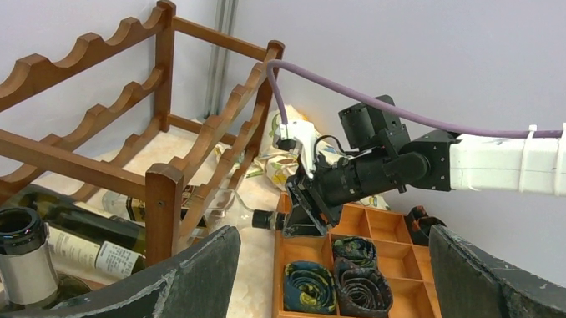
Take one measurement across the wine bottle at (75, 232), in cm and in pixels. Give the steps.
Physical size ≈ 7.4 cm
Endpoints: (65, 259), (87, 204)
Apparent size = sqrt((87 - 65)^2 + (259 - 204)^2) = 59 px
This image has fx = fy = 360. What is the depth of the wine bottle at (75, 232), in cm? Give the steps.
Depth = focal length * physical size / apparent size = 360 * 7.4 / 59 = 45.2 cm
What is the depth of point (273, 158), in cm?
74.3
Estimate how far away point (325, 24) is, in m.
0.71
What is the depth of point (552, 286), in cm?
8.5
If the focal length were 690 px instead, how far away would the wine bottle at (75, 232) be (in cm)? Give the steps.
Depth = focal length * physical size / apparent size = 690 * 7.4 / 59 = 86.5 cm
